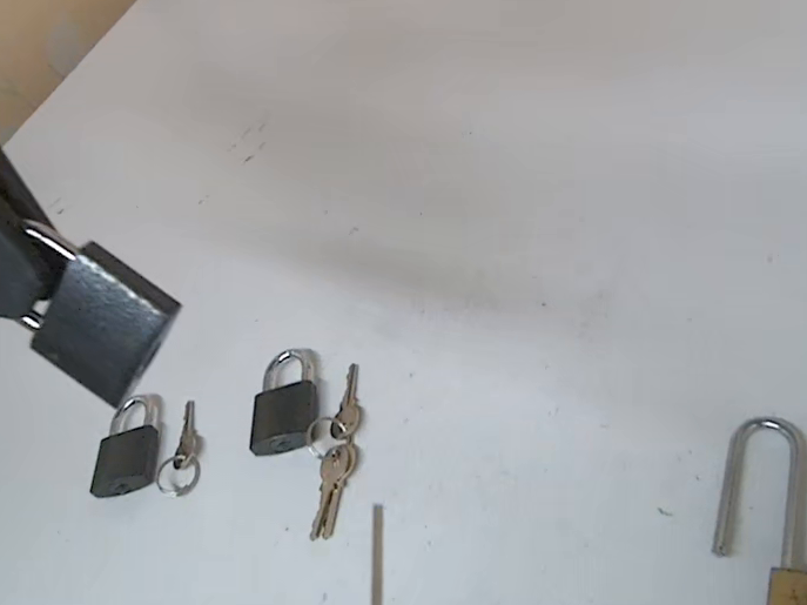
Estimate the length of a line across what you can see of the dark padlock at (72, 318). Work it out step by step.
Real size ≈ 3.0 cm
Opposite edges: (45, 358), (116, 258)
Size in the image = sqrt((116 - 45)^2 + (358 - 258)^2) = 123 px
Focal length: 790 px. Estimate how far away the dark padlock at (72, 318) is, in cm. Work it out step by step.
Depth = focal length * real size / size in the image = 790 * 3.0 / 123 = 19.3 cm
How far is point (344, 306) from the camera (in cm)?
42.1
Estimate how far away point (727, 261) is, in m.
0.344
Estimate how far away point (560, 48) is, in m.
0.485
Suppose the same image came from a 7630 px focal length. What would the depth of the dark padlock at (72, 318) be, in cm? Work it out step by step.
Depth = focal length * real size / size in the image = 7630 * 3.0 / 123 = 186.1 cm
